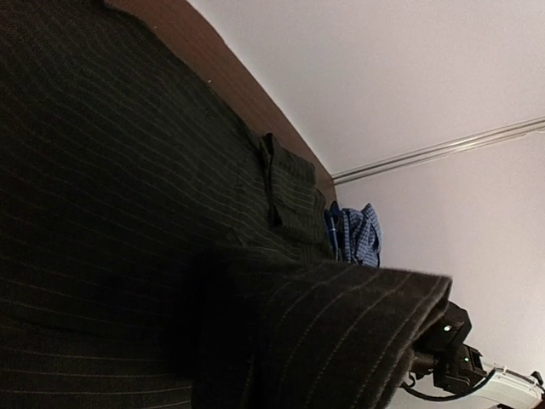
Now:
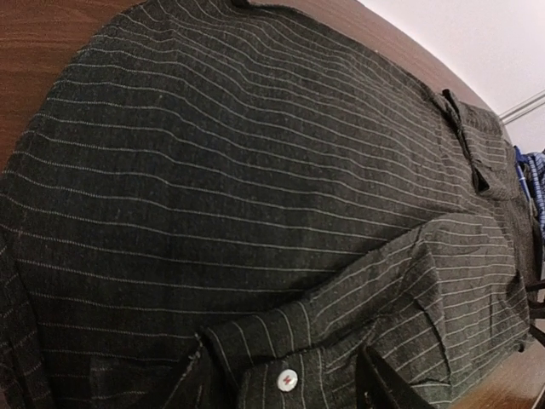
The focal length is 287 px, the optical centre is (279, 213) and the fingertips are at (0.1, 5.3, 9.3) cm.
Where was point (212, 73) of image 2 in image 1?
[38, 51]
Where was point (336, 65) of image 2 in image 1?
[155, 78]
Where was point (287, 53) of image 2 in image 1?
[115, 55]
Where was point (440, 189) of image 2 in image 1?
[222, 211]
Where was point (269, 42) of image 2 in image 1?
[105, 41]
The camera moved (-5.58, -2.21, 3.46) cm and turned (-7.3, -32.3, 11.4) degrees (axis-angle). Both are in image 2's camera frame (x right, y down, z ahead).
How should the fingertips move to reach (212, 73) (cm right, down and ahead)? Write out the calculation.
Match in image 1: (38, 51)
Lens distortion: too large to triangulate
Depth ~ 15.9 cm
Right of the camera ~ -4.1 cm
Down from the camera ~ -8.6 cm
Offset = (right, down, depth) - fingertips = (-4.1, -8.6, 15.9) - (0.1, 5.3, 9.3) = (-4.2, -13.9, 6.6) cm
Would the fingertips close on that exact spot? no
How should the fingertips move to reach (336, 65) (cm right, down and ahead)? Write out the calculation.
Match in image 1: (155, 78)
Lens distortion: too large to triangulate
Depth ~ 23.4 cm
Right of the camera ~ 5.2 cm
Down from the camera ~ -13.4 cm
Offset = (right, down, depth) - fingertips = (5.2, -13.4, 23.4) - (0.1, 5.3, 9.3) = (5.1, -18.7, 14.1) cm
Would the fingertips close on that exact spot? no
